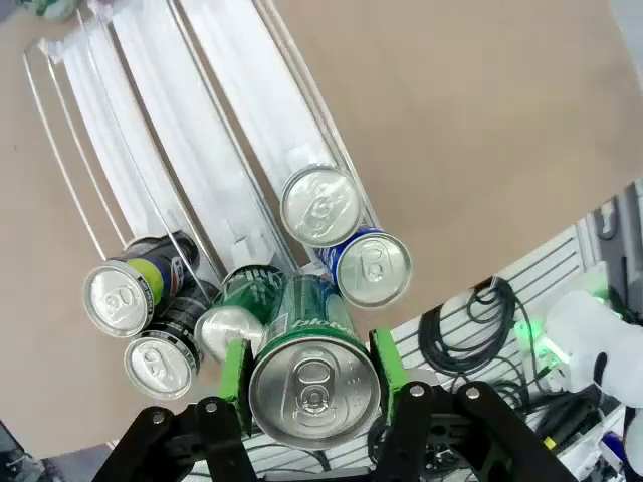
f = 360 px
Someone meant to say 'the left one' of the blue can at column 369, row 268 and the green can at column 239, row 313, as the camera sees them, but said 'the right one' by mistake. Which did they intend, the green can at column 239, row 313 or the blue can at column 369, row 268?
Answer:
The green can
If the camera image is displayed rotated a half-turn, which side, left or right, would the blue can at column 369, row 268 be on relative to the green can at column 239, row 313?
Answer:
Left
